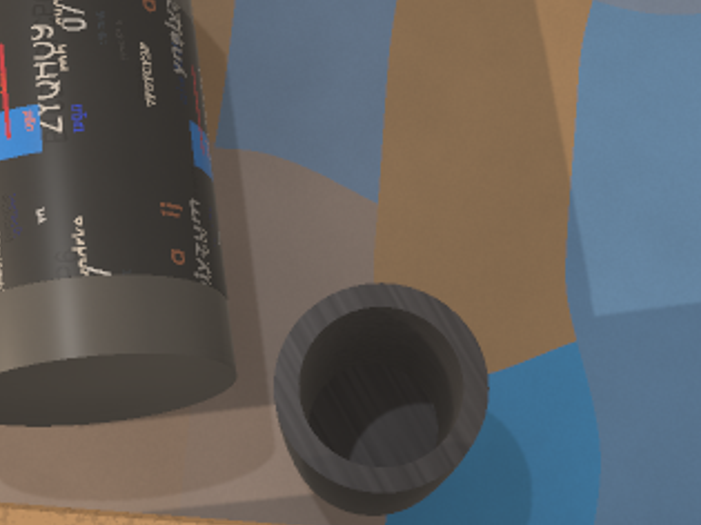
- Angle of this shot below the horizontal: 72°
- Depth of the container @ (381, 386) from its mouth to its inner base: 39 mm
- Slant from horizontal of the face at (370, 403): 0°
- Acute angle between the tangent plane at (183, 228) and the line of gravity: 39°
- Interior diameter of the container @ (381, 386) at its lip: 31 mm
